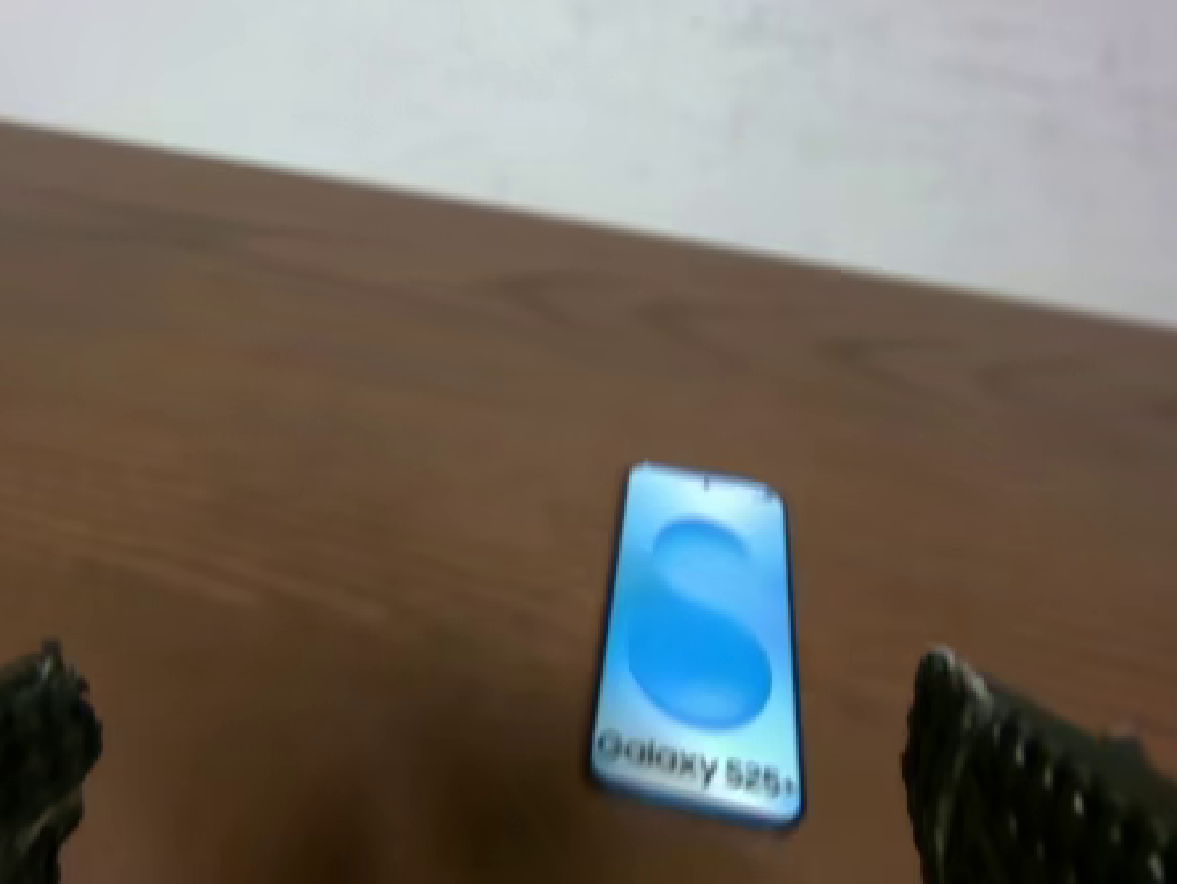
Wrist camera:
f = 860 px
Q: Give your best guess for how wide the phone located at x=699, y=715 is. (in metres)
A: I'd estimate 0.07 m.
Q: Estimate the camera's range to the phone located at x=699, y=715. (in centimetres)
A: The phone located at x=699, y=715 sits about 31 cm away.
